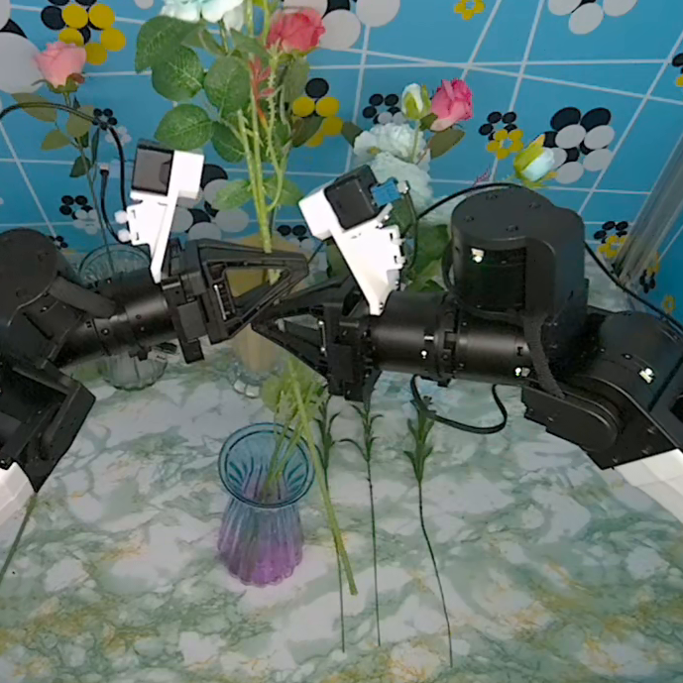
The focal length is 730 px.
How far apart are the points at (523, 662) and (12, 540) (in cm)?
62.9
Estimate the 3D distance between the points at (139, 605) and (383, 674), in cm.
29.3
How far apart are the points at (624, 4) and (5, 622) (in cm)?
108.1
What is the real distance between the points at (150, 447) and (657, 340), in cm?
71.4
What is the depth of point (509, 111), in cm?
104.9
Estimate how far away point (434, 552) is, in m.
0.915
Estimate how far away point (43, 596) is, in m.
0.885
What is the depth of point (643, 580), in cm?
88.9
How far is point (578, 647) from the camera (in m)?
0.842
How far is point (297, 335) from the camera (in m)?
0.558
